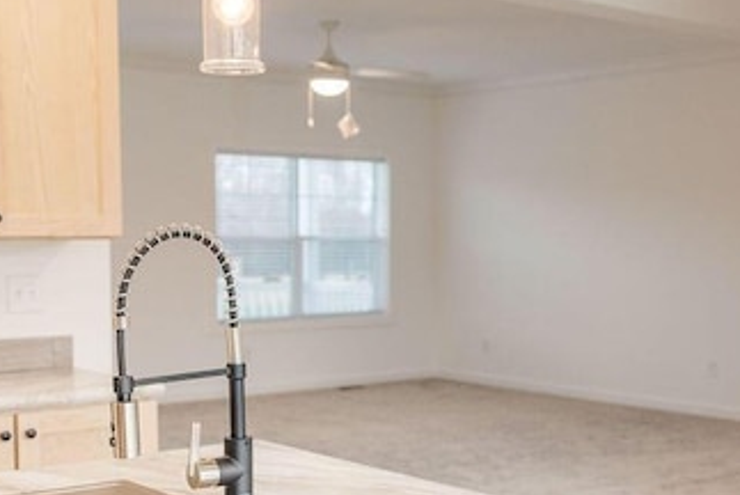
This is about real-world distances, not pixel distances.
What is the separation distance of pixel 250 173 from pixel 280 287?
998 millimetres

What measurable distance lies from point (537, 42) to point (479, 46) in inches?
17.6

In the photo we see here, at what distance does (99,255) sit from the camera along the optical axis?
12.9 ft

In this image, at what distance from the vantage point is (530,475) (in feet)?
20.3

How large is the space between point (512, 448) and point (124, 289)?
18.1 ft

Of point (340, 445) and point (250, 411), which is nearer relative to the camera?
point (340, 445)

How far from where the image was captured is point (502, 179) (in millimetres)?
10029

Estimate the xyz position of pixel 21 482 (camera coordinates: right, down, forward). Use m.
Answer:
(-0.66, 0.44, 2.14)

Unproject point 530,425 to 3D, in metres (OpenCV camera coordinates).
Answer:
(1.13, 1.25, 7.91)

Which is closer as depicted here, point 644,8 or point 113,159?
point 113,159

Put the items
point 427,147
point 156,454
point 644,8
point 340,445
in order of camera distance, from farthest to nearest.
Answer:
1. point 427,147
2. point 340,445
3. point 644,8
4. point 156,454

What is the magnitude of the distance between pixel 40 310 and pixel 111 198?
49 centimetres

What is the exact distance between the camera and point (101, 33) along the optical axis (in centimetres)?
360

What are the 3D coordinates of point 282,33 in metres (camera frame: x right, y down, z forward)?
(-0.57, -1.39, 7.63)

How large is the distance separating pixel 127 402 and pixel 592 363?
7844mm

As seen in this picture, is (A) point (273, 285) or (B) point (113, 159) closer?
(B) point (113, 159)

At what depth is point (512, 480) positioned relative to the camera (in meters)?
6.06

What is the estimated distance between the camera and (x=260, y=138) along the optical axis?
9428mm

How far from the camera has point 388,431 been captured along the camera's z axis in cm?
762

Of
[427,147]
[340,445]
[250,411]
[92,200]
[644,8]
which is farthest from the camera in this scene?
[427,147]

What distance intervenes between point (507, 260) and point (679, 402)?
7.03ft

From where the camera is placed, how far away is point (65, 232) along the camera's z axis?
11.7 ft

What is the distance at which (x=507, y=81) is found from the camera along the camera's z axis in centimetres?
987
